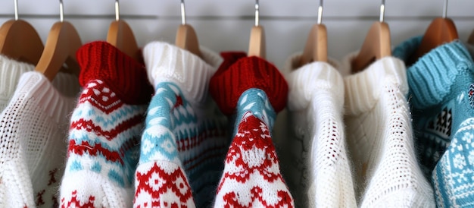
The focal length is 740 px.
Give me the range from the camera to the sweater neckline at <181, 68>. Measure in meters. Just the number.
1.39
